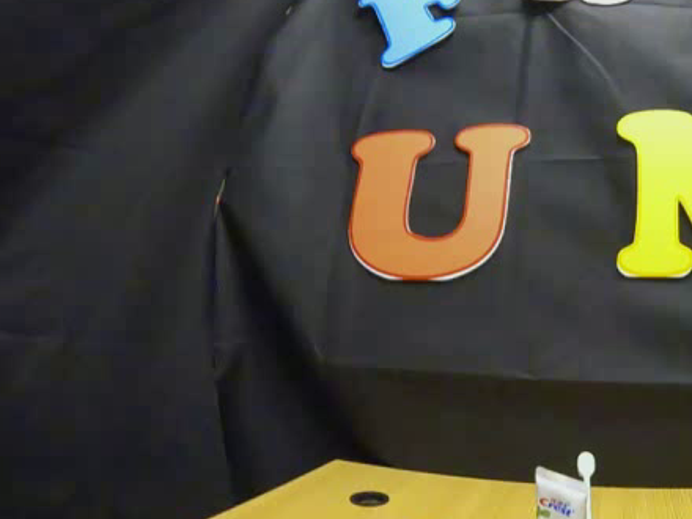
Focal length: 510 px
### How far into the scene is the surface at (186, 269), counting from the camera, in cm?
83.5 centimetres

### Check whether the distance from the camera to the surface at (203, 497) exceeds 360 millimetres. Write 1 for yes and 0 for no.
1

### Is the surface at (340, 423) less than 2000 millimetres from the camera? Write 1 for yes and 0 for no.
1

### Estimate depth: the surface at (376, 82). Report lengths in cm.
89.0 centimetres

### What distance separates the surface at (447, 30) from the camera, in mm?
861 millimetres

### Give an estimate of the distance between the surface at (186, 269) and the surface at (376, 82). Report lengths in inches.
19.2 inches

